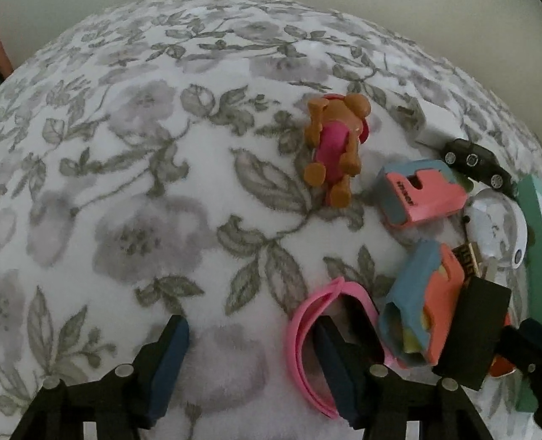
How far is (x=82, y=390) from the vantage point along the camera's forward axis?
0.050m

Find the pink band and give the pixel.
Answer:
[312, 344]

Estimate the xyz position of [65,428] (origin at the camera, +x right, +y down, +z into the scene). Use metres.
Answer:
(-0.055, 0.054, 0.035)

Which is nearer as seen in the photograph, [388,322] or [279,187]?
[388,322]

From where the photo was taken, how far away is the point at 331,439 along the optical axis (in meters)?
0.094

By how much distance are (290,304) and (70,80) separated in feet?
1.130

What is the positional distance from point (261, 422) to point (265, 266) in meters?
0.081

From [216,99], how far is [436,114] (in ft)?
0.605

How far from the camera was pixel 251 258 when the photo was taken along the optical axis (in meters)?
0.133

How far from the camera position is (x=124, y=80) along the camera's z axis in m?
0.202

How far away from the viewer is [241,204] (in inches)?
5.77

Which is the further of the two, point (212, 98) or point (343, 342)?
point (212, 98)

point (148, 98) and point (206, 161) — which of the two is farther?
point (148, 98)

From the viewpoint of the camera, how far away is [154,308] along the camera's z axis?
11.6 cm

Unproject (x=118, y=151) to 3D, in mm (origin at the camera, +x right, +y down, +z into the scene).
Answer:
(-107, -53, 159)

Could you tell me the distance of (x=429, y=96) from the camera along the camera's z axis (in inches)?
9.05

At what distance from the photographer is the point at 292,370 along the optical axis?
4.00 inches

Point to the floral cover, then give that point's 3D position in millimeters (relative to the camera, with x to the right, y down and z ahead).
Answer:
(123,218), at (-87, -3, 136)

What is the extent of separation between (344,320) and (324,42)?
0.304 metres
